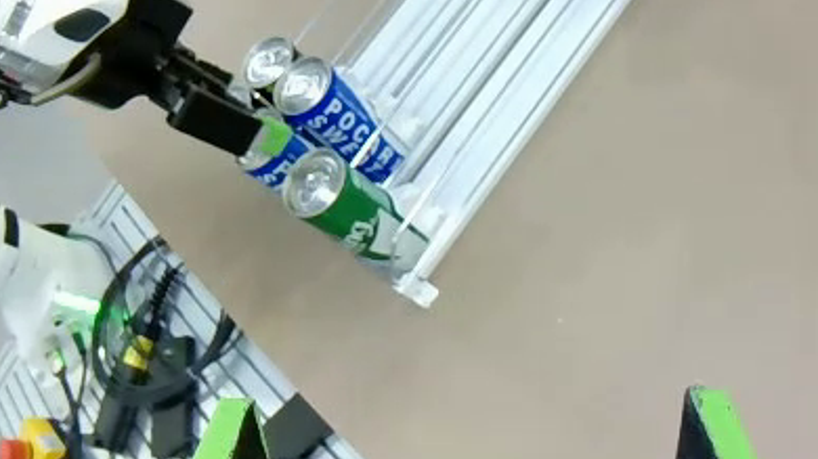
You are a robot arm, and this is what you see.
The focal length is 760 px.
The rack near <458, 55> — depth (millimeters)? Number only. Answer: 693
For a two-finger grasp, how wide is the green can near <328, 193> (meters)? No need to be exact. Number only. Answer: 0.05
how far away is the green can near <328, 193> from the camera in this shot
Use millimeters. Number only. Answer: 510
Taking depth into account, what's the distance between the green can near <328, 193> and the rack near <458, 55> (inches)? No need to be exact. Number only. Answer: 9
